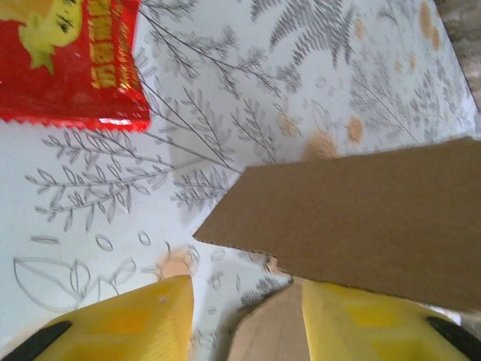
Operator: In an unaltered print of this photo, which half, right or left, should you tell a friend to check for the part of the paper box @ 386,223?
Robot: right
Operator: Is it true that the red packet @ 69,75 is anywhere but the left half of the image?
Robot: no
